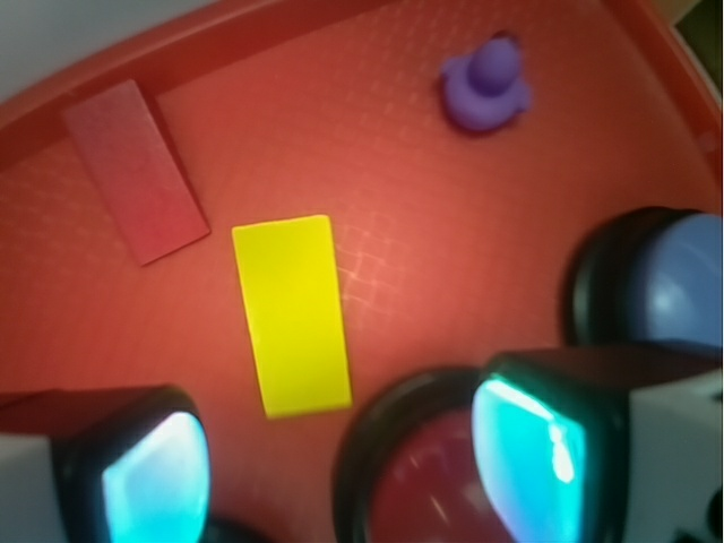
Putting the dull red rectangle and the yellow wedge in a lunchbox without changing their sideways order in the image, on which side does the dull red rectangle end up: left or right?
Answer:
left
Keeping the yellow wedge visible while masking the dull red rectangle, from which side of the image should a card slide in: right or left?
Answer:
left
